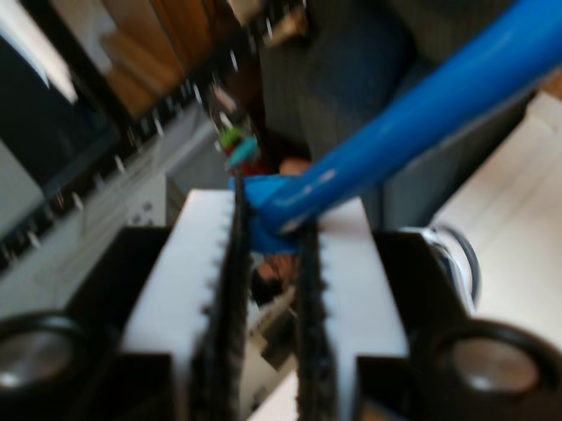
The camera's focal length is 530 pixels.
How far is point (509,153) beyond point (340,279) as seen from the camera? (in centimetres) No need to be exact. 153 cm
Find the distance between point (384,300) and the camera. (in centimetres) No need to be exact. 8 cm
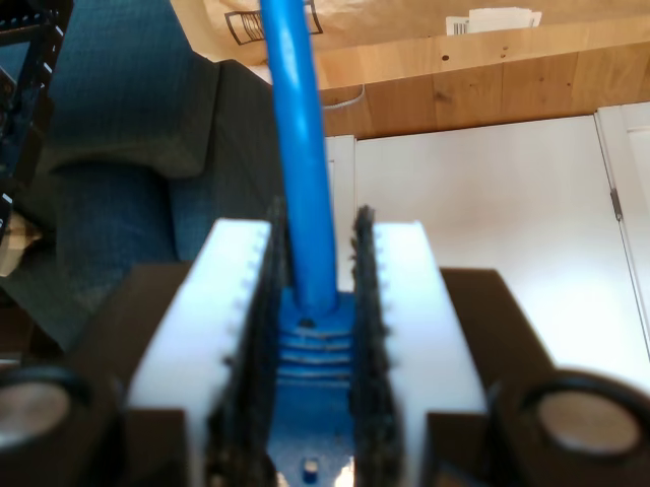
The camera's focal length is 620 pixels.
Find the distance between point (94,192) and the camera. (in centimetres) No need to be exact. 99 cm
